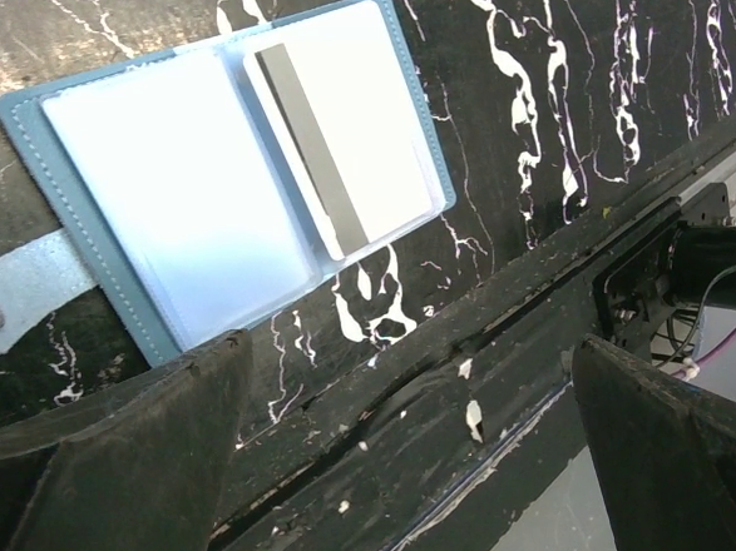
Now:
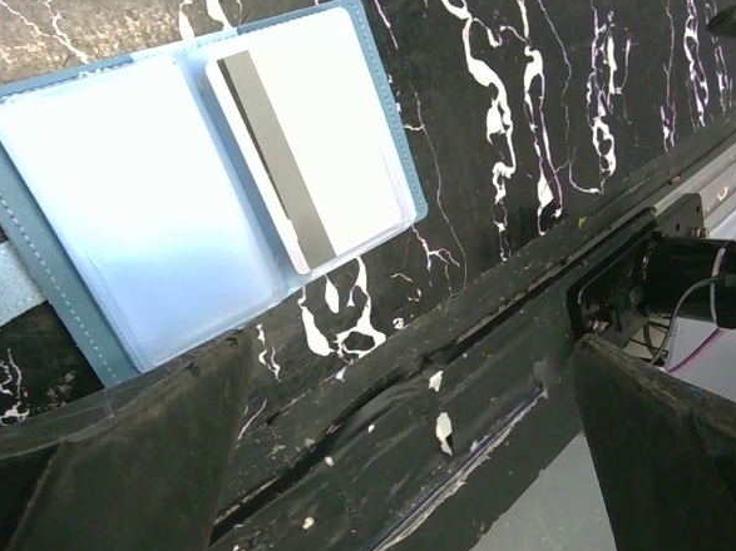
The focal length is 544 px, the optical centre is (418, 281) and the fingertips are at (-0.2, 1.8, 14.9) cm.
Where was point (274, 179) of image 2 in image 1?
[309, 167]
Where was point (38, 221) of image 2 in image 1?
[90, 209]
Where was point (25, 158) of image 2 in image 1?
[79, 149]
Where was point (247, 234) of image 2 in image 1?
[284, 221]
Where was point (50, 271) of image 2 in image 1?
[102, 257]
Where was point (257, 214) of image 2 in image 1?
[293, 201]
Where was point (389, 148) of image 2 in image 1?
[418, 138]
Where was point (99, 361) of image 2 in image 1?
[147, 344]
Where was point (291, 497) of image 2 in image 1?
[327, 481]
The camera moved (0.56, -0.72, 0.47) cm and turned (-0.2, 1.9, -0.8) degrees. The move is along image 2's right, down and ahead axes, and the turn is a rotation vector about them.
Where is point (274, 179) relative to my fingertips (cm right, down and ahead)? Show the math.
Same point in image 1: (309, 167)
Lens distortion: small
With the camera's turn undone = (309, 167) rotated by (0.2, -1.9, 0.8) degrees = (292, 163)
Parallax in x = 292 − 274 = 18 px
Pixels from centre = 292 − 418 = -126 px
Depth = (focal length × move right − pixels from centre × move ahead) ÷ parallax = (544 × 0.56 − (-126) × 0.47) ÷ 18 = (304.64 − (-59.22)) ÷ 18 = 363.86 ÷ 18 = 20.2 cm
Right of the camera = (x − centre x) × depth ÷ focal length = (274 − 418) × 20.2 ÷ 544 = -5.3 cm
Down from the camera = (y − centre y) × depth ÷ focal length = (179 − 281) × 20.2 ÷ 544 = -3.8 cm
From the fingertips = (right, down, depth) − fingertips = (-5.3, -3.8, 20.2) − (-0.2, 1.8, 14.9) = (-5.1, -5.6, 5.3) cm
If I closed now, would that point be between the fingertips? no
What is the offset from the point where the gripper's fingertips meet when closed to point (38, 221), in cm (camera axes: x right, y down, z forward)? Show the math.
Same point in image 1: (90, 209)
Lens distortion: small
With the camera's turn undone = (90, 209) rotated by (0.2, -1.9, 0.8) degrees = (66, 201)
Parallax in x = 66 − 38 = 28 px
Pixels from centre = 66 − 418 = -352 px
Depth = (focal length × move right − pixels from centre × move ahead) ÷ parallax = (544 × 0.56 − (-352) × 0.47) ÷ 28 = (304.64 − (-165.44)) ÷ 28 = 470.08 ÷ 28 = 16.8 cm
Right of the camera ≈ -11.9 cm
Down from the camera ≈ -1.9 cm
From the fingertips = (right, down, depth) − fingertips = (-11.9, -1.9, 16.8) − (-0.2, 1.8, 14.9) = (-11.7, -3.7, 1.9) cm
If I closed now, would that point be between the fingertips? no
